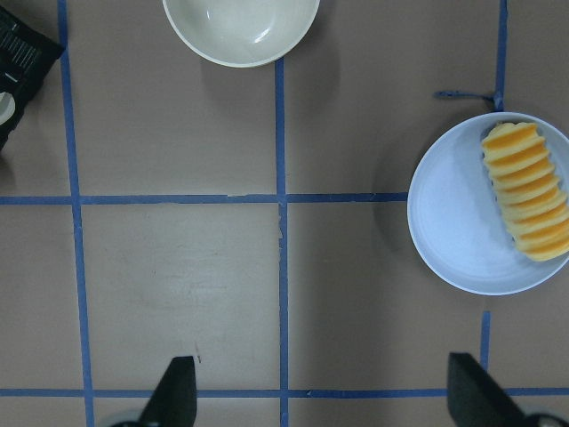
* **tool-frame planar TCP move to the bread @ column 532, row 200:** 24.1 cm right; 4.4 cm up.
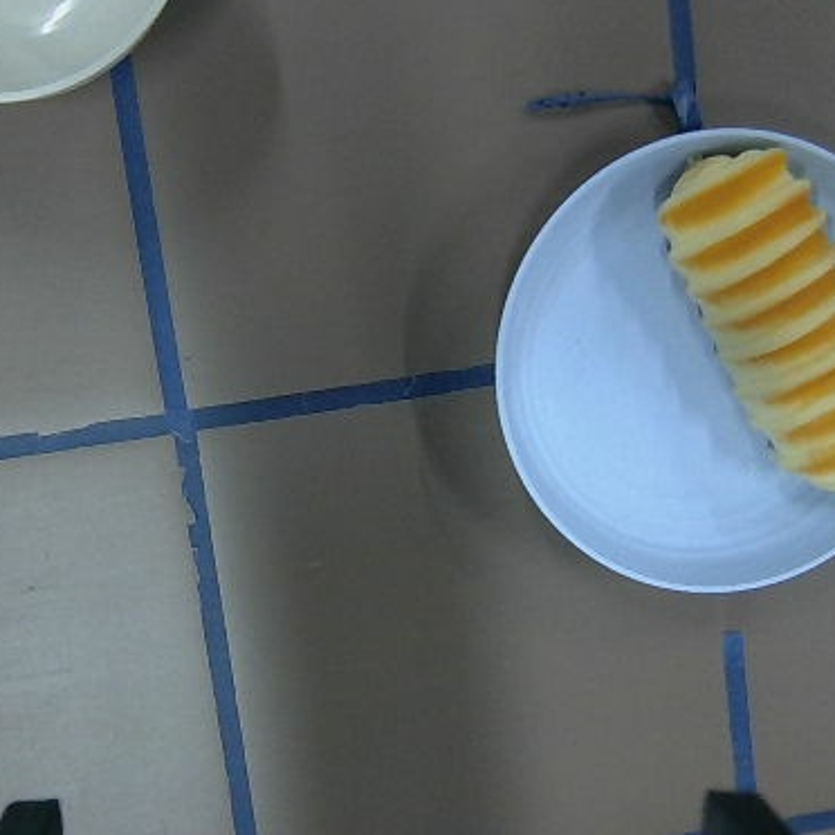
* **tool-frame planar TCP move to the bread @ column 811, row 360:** 20.2 cm right; 6.3 cm up.
